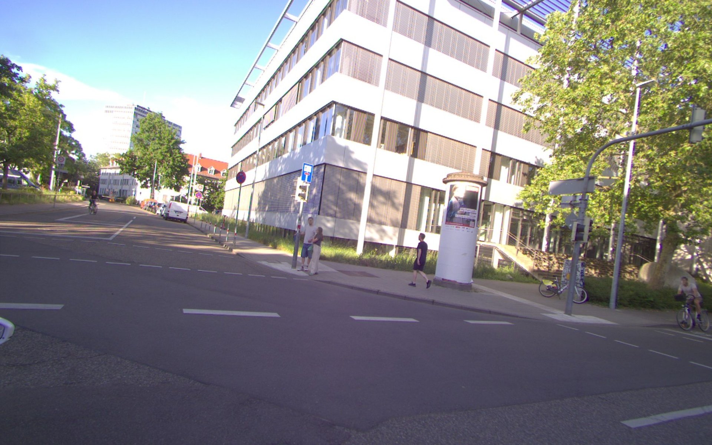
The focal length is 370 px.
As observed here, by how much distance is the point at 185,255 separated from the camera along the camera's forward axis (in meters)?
12.6

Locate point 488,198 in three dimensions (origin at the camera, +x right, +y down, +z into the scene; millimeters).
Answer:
(10344, -2590, 28798)

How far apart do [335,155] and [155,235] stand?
10.9 m

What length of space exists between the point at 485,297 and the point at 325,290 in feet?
19.7

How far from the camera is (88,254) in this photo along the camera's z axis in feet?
31.0

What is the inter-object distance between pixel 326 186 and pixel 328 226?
7.87ft

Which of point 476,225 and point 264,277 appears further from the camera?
point 476,225

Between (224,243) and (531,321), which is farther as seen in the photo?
(224,243)

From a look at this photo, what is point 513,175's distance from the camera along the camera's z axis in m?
32.2

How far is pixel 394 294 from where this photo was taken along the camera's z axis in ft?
34.4

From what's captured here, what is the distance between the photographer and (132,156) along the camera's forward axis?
75972 mm

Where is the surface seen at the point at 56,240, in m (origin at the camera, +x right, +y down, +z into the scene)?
(-9.40, 0.23, 11.44)

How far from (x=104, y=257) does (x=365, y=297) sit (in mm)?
6777

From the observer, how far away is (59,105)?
3175cm

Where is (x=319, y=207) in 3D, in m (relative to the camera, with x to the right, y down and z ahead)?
(-2.36, -1.48, 22.68)

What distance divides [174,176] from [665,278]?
261 feet

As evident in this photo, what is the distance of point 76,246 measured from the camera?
1060 cm

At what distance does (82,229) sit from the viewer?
51.8 feet

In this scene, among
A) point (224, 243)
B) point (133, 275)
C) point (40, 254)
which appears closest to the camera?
point (133, 275)

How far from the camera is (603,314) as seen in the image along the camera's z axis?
13029 mm

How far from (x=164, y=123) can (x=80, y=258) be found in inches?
3076

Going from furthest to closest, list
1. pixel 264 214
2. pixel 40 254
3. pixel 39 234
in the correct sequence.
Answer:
pixel 264 214, pixel 39 234, pixel 40 254

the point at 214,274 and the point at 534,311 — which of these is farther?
the point at 534,311
